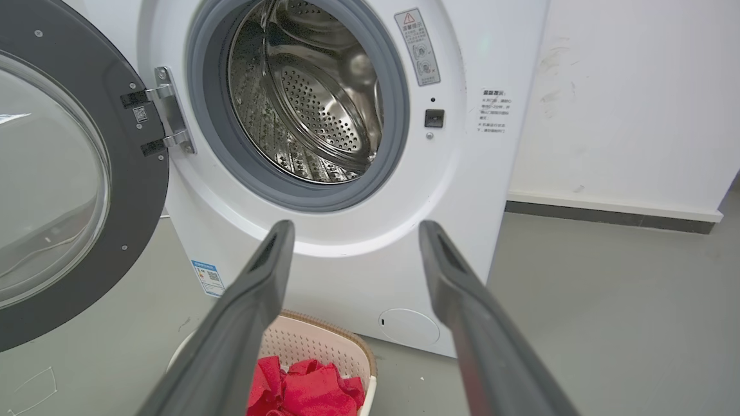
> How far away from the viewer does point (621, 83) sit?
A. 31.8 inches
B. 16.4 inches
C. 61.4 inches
A
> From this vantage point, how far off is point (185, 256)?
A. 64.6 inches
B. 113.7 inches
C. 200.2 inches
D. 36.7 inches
D
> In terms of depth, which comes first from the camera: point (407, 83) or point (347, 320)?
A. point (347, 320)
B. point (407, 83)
B
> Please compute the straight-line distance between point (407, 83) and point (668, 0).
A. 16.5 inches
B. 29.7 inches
B
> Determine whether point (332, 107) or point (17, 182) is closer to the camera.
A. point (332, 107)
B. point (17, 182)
B
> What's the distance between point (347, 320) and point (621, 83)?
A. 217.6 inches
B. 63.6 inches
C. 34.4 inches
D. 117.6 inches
C
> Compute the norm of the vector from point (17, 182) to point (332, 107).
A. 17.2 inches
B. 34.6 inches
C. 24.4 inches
C
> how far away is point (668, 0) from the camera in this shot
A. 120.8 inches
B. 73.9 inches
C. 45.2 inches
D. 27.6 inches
D
